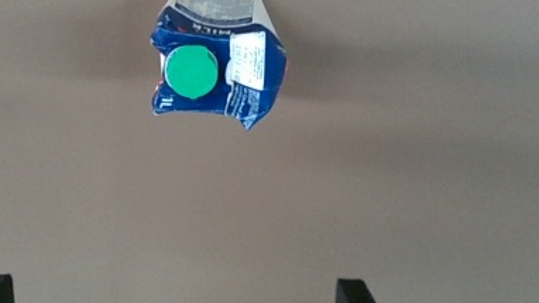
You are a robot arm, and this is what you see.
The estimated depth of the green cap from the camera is 33 cm.
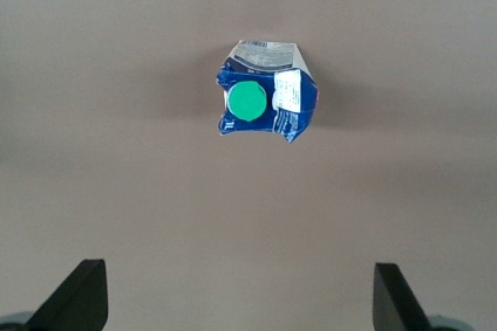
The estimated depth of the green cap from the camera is 38 cm.
